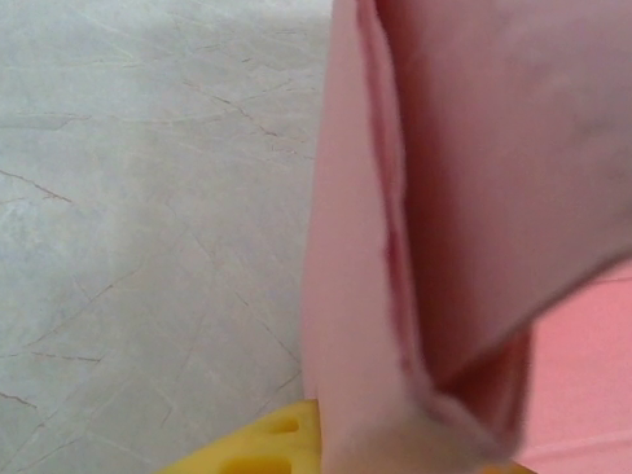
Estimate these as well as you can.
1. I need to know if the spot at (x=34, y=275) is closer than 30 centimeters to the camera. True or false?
True
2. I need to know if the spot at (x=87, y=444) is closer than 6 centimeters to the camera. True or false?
False
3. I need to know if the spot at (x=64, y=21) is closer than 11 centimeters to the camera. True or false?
False
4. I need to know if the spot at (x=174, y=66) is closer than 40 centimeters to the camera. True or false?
True
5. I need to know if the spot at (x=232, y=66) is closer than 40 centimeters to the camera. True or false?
True
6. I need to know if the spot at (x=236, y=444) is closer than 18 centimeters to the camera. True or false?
True
